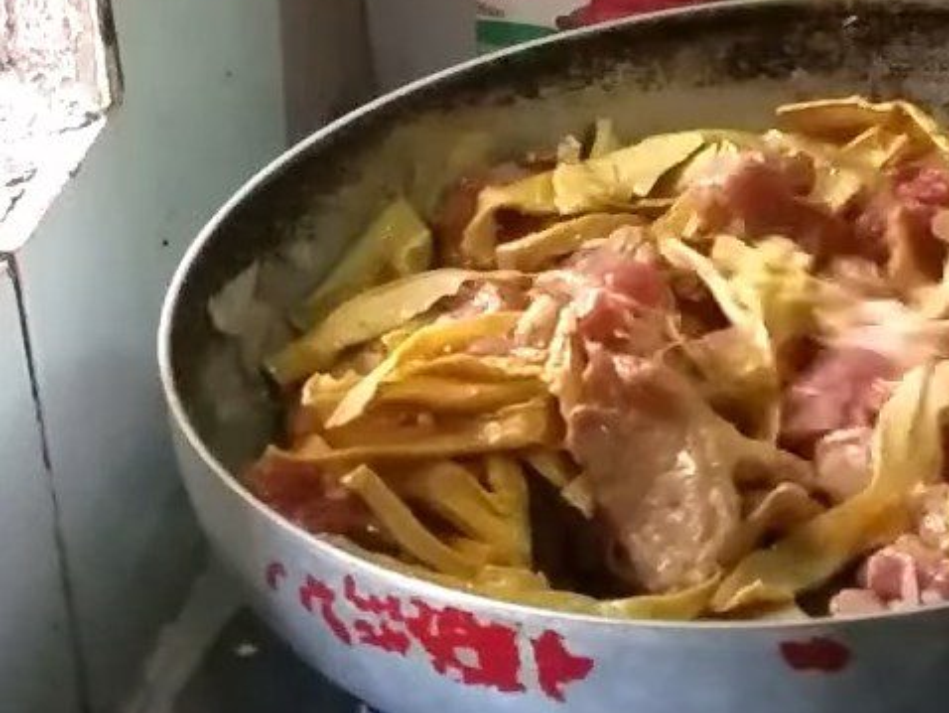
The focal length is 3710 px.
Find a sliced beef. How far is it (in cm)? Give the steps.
Pixel: (664, 469)
Opposite edges: (600, 352), (719, 569)
Apparent size = √((719 − 600)² + (569 − 352)²) = 247 px
Real size ≈ 5.0 cm
Depth = focal length × real size / apparent size = 3710 × 5.0 / 247 = 75.1 cm
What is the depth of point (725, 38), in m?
0.89
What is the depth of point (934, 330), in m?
0.79
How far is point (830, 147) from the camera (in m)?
0.88
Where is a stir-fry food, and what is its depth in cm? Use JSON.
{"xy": [824, 376], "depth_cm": 79.0}
